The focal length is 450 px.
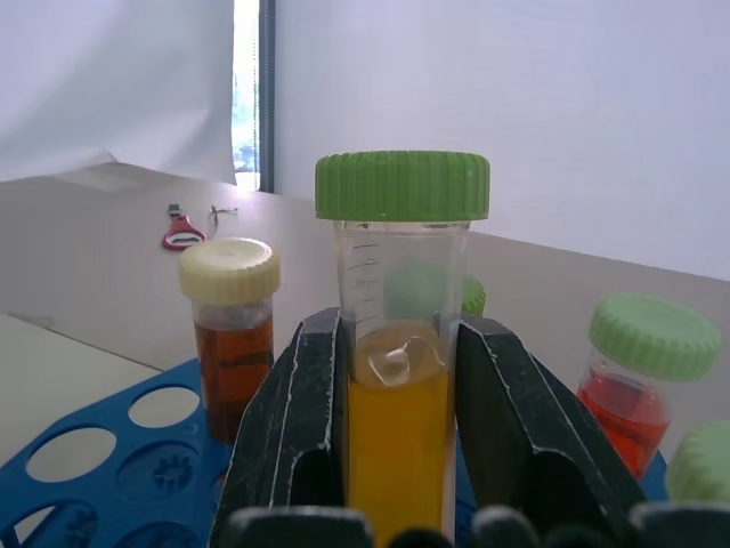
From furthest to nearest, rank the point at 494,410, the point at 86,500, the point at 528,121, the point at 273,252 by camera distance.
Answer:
the point at 528,121
the point at 273,252
the point at 86,500
the point at 494,410

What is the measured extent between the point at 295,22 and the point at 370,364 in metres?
0.915

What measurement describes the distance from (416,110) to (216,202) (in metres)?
0.405

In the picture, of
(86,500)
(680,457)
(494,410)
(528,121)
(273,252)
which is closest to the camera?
(494,410)

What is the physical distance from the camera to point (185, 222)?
529mm

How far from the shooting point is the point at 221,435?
0.523ft

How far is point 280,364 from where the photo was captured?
0.073m

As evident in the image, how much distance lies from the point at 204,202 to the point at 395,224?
0.601 metres

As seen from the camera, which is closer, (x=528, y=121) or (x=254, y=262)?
(x=254, y=262)

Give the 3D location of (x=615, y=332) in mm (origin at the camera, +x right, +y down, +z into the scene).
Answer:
(77, 18, 134)

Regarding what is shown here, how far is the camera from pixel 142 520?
125 millimetres

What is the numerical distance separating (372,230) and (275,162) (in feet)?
3.004

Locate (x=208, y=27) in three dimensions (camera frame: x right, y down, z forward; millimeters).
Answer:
(-291, -472, 854)

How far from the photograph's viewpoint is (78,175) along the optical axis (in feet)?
2.384

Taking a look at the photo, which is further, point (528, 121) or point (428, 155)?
point (528, 121)

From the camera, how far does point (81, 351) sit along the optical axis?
28.9cm

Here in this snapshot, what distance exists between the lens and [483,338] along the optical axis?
0.080 metres

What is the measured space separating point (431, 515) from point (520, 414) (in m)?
0.045

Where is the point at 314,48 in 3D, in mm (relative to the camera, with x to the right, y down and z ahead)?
(-87, -428, 849)

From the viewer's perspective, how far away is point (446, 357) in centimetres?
8.5

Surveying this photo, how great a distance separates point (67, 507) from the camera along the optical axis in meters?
0.125

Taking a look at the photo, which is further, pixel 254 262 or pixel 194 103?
pixel 194 103

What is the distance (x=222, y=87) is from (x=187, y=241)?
0.532m
